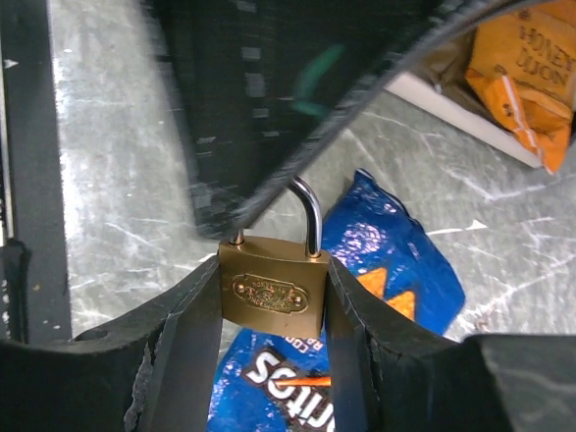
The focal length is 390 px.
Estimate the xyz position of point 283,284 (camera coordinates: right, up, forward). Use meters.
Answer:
(-0.002, -0.023, 0.133)

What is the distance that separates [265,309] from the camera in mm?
136

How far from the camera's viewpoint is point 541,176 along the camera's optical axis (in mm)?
483

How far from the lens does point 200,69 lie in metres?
0.092

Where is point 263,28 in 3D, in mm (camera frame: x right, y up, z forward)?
(-5, 41, 84)

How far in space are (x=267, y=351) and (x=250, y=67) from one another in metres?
0.272

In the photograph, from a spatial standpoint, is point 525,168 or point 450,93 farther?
point 525,168

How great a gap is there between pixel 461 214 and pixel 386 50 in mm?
402

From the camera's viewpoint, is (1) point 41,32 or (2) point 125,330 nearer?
(2) point 125,330

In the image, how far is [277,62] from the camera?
86 millimetres

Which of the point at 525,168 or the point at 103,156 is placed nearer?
the point at 103,156

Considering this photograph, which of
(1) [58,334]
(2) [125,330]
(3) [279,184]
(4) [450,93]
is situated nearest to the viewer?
(2) [125,330]

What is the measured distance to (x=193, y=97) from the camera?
96 millimetres

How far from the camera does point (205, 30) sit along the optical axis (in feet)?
0.289

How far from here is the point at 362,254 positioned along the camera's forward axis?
0.350 metres

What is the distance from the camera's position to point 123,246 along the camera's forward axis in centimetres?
31.6

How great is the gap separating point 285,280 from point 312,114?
0.064 meters

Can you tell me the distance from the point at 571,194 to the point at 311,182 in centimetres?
36.6

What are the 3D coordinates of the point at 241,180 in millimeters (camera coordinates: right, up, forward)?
(-12, 9, 99)

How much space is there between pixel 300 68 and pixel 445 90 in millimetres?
368

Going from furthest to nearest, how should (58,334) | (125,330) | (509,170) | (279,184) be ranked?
(509,170) > (58,334) > (279,184) > (125,330)

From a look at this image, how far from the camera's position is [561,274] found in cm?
47.7

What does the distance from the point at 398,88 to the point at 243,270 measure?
34.7cm
